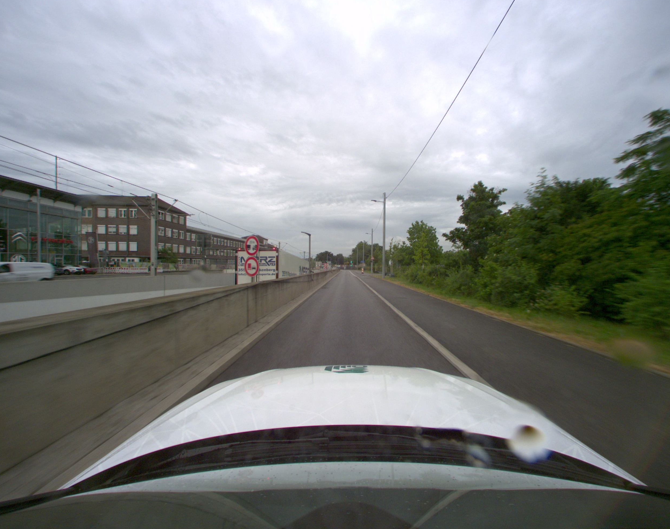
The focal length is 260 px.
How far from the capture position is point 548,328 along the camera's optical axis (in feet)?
18.8

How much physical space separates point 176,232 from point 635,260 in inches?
3170

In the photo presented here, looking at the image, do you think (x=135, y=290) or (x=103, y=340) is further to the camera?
(x=135, y=290)

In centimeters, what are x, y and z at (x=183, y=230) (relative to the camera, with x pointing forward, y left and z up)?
(7252, 4112, 915)

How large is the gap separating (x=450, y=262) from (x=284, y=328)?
19.0 metres

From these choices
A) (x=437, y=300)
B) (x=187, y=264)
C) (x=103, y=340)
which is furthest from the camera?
(x=187, y=264)

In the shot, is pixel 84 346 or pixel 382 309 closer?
pixel 84 346

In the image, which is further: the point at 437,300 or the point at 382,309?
the point at 437,300

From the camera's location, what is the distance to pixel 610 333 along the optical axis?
5.52 metres

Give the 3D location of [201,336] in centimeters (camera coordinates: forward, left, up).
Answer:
(432, 216, -117)

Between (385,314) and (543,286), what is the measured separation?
22.9 feet

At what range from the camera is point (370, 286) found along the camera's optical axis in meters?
19.8

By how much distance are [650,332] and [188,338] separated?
8852 millimetres

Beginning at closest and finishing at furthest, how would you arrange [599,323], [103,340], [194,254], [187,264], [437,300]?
[103,340] → [599,323] → [437,300] → [187,264] → [194,254]

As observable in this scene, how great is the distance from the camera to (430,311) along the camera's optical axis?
27.6 feet

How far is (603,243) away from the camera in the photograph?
7879 mm

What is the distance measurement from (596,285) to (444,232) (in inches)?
575

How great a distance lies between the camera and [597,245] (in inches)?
310

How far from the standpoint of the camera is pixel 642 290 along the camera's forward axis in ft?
17.2

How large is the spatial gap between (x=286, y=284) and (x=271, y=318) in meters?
3.12

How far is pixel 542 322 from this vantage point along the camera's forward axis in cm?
650

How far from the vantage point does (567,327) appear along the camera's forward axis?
5938 mm

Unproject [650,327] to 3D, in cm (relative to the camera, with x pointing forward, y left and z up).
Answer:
(525, -661, -130)
